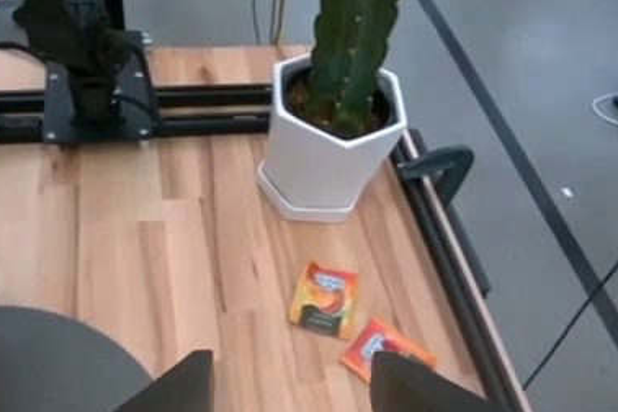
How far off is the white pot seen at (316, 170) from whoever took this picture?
53.4 cm.
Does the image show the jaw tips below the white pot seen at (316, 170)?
Yes.
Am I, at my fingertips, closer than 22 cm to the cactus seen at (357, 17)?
no
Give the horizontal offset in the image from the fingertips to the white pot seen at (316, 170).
I'd say 5.7 cm right.
